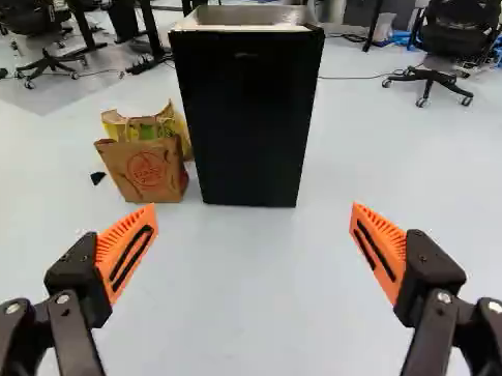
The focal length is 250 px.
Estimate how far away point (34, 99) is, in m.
2.040
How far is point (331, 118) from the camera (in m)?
1.768
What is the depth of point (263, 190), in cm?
111.2
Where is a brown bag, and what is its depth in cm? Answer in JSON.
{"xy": [148, 172], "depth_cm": 114.8}
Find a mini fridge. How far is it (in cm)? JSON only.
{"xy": [246, 60], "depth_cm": 74.4}
